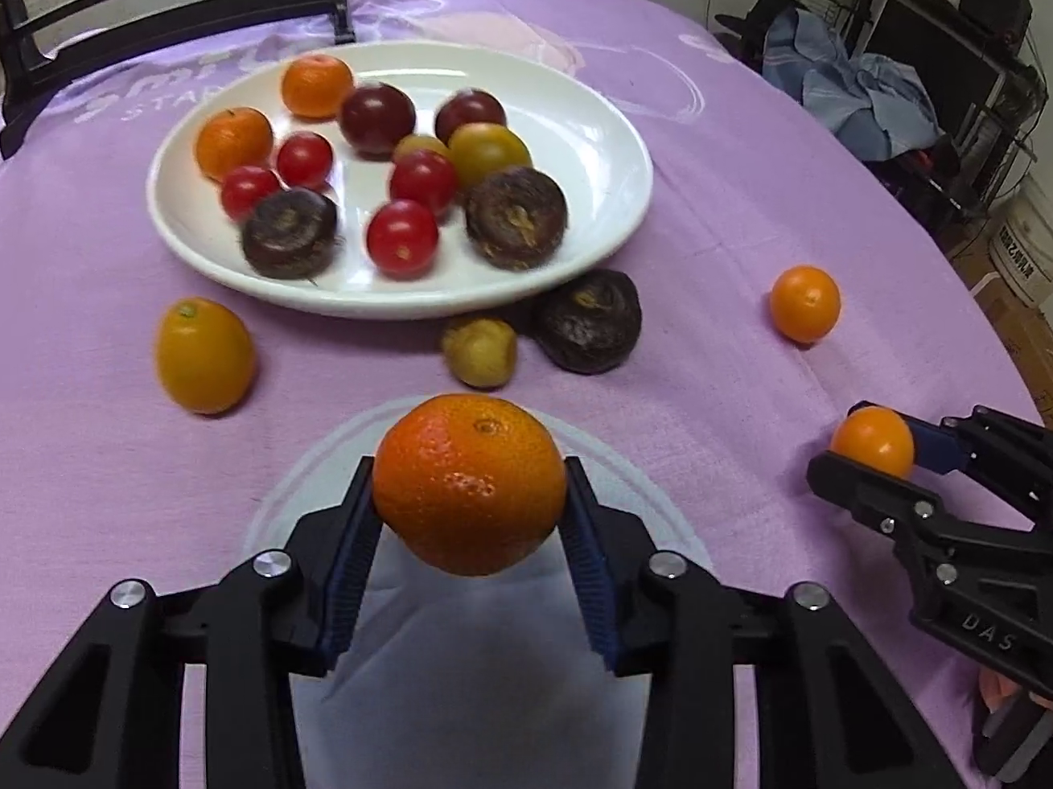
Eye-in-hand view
If they were exactly equal in size, which would fill less of the frame: the small yellowish fruit located at <480, 351> or the deep-orange mandarin located at <470, 482>?
(a) the deep-orange mandarin
(b) the small yellowish fruit
b
Counting pixel columns from the left edge, does the oval orange-yellow fruit located at <203, 356> sit in a lower-numbered column than the small yellowish fruit located at <480, 351>?
(a) yes
(b) no
a
Tap the oval orange-yellow fruit located at <203, 356> on its side nearest the small yellowish fruit located at <480, 351>. Does it scoot left or right as the camera sees it?
(a) right
(b) left
b
For an observer way out past the deep-orange mandarin located at <470, 482> and the oval orange-yellow fruit located at <203, 356>, facing the camera, which would be the background object, the oval orange-yellow fruit located at <203, 356> or the deep-orange mandarin located at <470, 482>?
(a) the deep-orange mandarin
(b) the oval orange-yellow fruit
a
